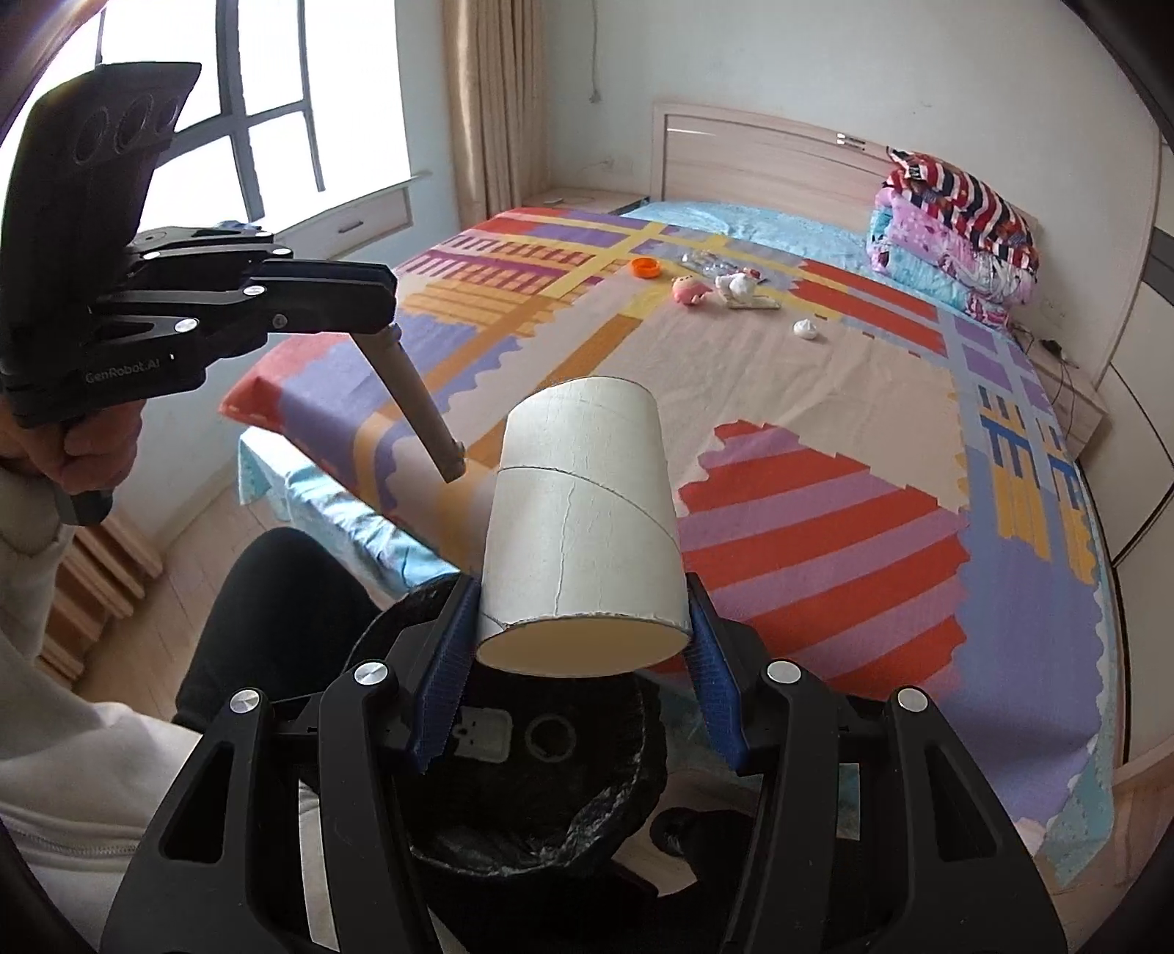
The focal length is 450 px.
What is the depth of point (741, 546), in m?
0.218
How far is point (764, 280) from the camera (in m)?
0.424
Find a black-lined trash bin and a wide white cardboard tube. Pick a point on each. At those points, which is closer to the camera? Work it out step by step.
Black-lined trash bin: pixel (529, 793), depth ~ 34.4 cm
Wide white cardboard tube: pixel (584, 536), depth ~ 10.5 cm
Depths: 10.5 < 34.4
Answer: wide white cardboard tube
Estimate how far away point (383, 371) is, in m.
0.152
